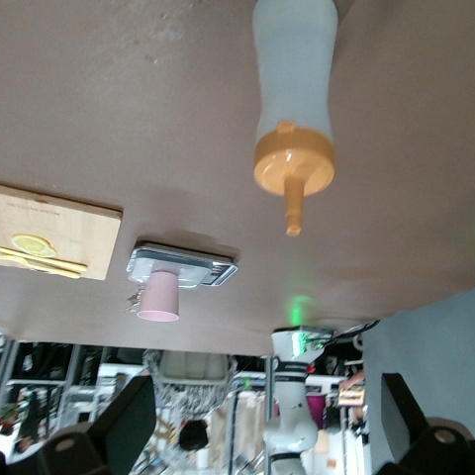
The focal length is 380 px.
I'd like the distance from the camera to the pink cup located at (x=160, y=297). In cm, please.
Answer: 71.7 cm
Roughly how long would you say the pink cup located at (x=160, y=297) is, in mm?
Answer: 95 mm
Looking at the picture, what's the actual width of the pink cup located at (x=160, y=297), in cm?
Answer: 6.7 cm
